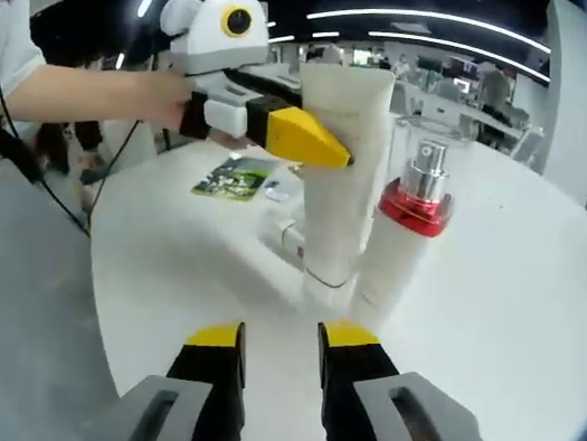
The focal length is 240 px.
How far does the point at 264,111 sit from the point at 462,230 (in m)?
0.326

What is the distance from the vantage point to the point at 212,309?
20.2 cm

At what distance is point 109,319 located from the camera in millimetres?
176

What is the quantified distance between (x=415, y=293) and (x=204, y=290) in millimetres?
215

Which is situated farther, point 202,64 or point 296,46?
point 296,46

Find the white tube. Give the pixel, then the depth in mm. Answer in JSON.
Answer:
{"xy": [333, 213], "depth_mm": 153}

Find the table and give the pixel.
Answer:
(510, 285)

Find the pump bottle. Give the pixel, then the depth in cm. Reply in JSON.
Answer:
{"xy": [412, 230], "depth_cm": 10.5}

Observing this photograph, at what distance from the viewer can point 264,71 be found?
172 mm

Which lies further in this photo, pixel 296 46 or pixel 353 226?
pixel 296 46

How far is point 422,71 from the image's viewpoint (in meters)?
4.068

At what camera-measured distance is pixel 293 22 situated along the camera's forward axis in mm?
3947

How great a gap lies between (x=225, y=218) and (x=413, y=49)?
6.206 m

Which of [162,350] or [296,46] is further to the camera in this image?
[296,46]

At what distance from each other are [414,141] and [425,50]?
20.269ft

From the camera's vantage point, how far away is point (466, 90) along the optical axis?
3184mm

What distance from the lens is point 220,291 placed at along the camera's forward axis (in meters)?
0.219

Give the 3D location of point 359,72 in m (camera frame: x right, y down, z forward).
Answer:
(0.035, -0.076, 0.101)

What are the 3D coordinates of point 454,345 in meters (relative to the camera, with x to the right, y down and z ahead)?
(0.150, 0.114, 0.159)

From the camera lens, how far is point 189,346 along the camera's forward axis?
77mm
